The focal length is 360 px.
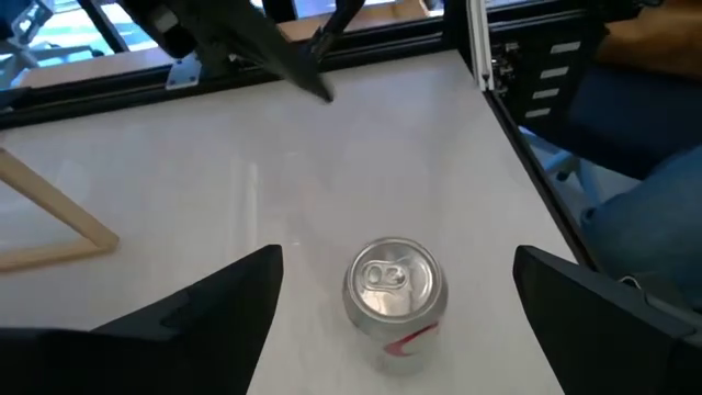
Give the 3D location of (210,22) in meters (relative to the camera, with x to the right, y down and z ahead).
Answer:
(-0.070, -0.086, 0.170)

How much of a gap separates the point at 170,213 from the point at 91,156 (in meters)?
0.185

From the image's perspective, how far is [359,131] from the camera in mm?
458

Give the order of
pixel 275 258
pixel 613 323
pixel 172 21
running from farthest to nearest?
pixel 172 21
pixel 275 258
pixel 613 323

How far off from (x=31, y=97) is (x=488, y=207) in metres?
0.710

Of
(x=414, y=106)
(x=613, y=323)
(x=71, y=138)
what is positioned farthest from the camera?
(x=71, y=138)

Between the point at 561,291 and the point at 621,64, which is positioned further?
the point at 621,64

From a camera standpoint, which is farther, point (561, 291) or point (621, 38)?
point (621, 38)

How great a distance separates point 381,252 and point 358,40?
43.9 cm

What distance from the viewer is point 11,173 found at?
28.6cm

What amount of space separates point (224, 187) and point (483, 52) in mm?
378

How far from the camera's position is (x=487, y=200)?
1.232 feet

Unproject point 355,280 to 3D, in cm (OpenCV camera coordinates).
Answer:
(0.1, 4.7, 20.9)

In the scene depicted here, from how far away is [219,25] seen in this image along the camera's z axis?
0.172 meters

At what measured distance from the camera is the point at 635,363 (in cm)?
6.3

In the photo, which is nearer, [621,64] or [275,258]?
[275,258]

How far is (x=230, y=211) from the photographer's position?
405 mm

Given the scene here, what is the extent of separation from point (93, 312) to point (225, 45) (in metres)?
0.314

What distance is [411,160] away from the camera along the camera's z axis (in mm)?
420

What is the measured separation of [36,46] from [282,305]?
111.25 inches

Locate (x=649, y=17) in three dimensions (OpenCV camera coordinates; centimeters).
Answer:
(71.2, -44.3, 84.6)

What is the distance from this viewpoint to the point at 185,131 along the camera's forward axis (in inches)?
19.54

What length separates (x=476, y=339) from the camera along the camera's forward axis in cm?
29.6
